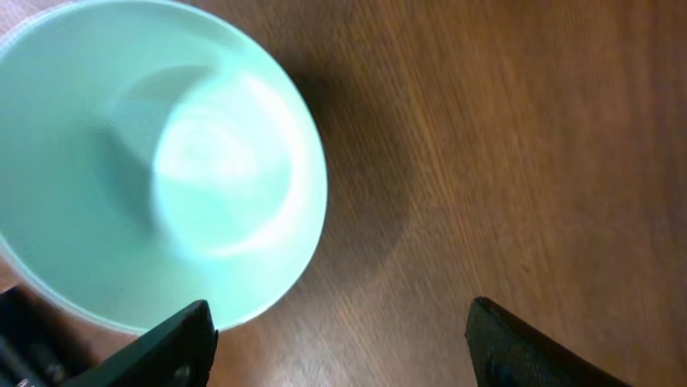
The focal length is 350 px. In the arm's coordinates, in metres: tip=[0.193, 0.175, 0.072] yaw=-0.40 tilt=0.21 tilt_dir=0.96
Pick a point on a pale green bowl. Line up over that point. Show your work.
Pale green bowl: at (163, 170)
Spot straight below the gripper: (335, 219)
Gap right in the image ≈ -0.081 m
Gap up in the image ≈ 0.027 m
Image right, in the arm's axes = (cos(yaw), sin(yaw)) = (cos(-0.40), sin(-0.40)) = (0.921, -0.389)
Image up, in the arm's axes = (-sin(yaw), cos(yaw)) = (0.389, 0.921)
Move = gap right · image right + gap up · image up = -0.081 · (0.921, -0.389) + 0.027 · (0.389, 0.921) = (-0.064, 0.056) m
Target = tip + move = (0.193, 0.175) + (-0.064, 0.056) = (0.129, 0.231) m
Length of the move = √((-0.064)² + 0.056²) = 0.085 m
Lined up before moving (within 0.02 m)? 0.085 ≥ 0.02, so no
